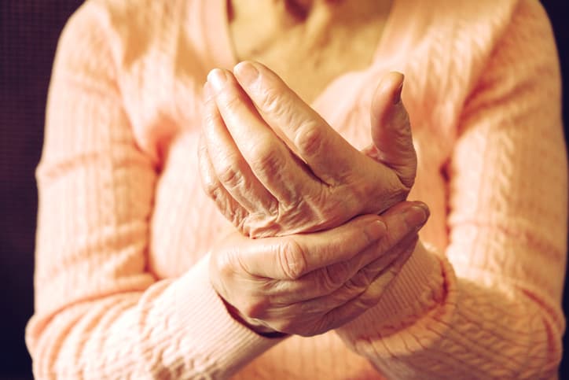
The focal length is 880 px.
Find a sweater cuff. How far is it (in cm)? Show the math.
Pixel: (213, 326)
Edge pixels: (181, 278), (240, 367)
Apparent size = sqrt((240 - 181)^2 + (367 - 278)^2) = 107 px
Real size ≈ 8.3 cm
Depth = focal length * real size / apparent size = 880 * 8.3 / 107 = 68.3 cm
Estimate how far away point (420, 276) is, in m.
0.667
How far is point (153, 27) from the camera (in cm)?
82.2
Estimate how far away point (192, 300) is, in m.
0.686
